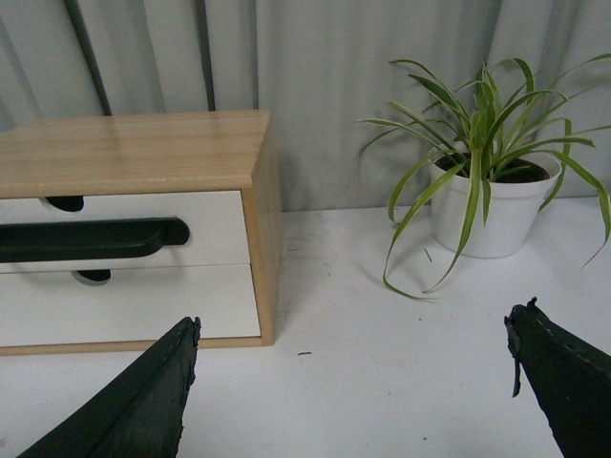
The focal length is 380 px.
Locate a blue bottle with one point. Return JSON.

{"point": null}

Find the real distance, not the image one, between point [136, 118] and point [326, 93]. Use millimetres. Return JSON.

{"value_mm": 291}

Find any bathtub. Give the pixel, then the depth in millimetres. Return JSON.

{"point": null, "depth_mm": null}

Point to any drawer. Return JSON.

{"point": [215, 224]}

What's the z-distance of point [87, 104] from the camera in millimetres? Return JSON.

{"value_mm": 595}

